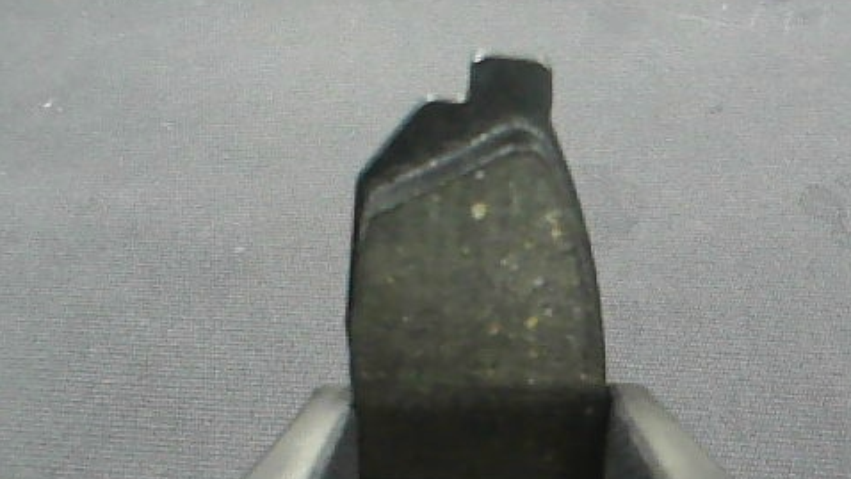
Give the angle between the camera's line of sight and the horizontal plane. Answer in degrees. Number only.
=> 45
